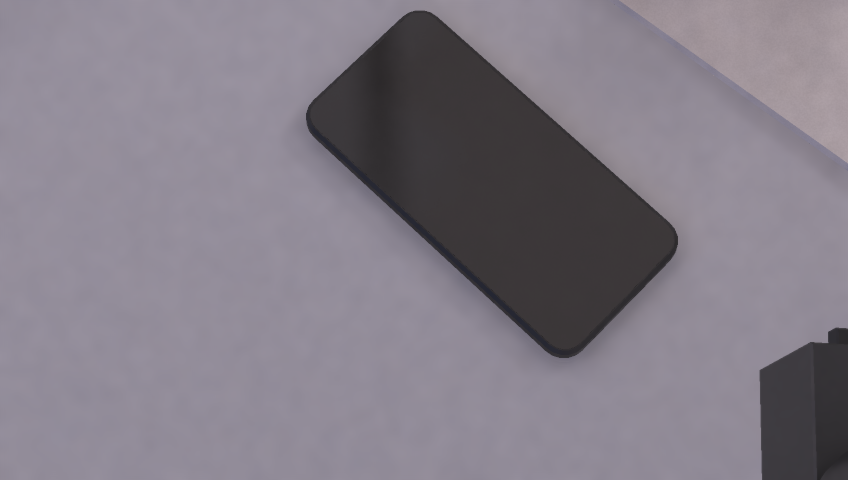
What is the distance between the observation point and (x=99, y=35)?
83.2 cm

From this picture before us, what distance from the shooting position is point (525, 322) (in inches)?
30.90

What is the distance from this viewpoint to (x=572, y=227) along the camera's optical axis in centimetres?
79.8

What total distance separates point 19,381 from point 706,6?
0.33 meters

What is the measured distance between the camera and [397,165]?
806 mm

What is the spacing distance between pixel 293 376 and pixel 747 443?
0.609 feet

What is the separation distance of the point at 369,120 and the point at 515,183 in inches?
2.64

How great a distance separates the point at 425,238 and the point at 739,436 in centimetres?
15.1

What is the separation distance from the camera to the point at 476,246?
0.80 m

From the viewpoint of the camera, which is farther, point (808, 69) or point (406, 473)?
point (808, 69)

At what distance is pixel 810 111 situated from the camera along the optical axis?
817 millimetres

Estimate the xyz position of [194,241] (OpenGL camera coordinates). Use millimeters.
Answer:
(-95, -1, -803)

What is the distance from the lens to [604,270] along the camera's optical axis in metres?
0.79

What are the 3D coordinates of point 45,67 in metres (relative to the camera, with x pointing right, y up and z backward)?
(-0.162, 0.074, -0.827)

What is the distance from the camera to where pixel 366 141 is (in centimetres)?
80.9
